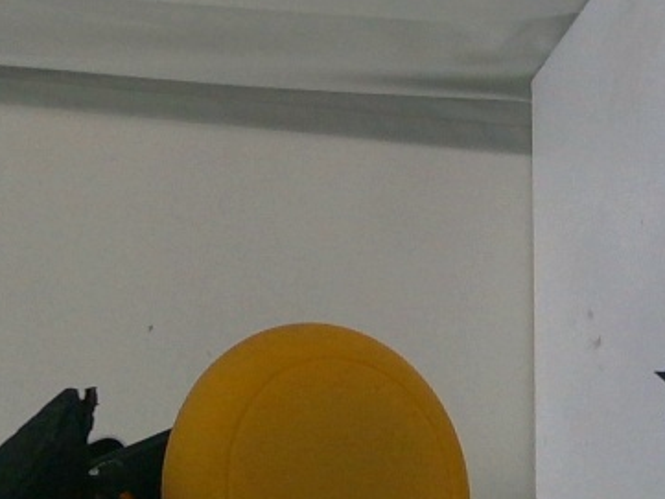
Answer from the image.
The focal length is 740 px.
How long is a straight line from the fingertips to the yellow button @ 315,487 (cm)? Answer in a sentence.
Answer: The separation between the fingertips and the yellow button @ 315,487 measures 2.1 cm.
